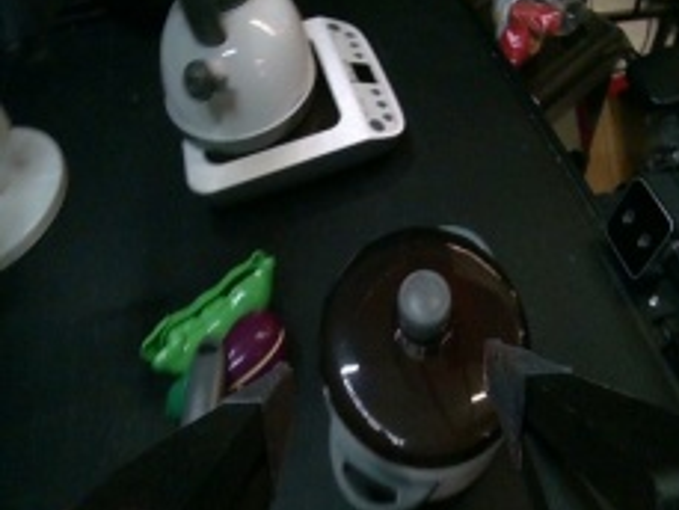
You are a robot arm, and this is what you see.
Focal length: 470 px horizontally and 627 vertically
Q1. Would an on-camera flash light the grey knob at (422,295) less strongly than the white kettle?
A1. No.

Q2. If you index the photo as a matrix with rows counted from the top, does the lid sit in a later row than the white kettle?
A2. Yes.

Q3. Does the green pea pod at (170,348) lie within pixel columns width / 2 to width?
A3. No.

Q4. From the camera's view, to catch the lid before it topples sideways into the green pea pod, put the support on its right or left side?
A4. Left.

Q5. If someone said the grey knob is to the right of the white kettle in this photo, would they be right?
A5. Yes.

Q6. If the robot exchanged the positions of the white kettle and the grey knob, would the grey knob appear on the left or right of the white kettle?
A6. Left.

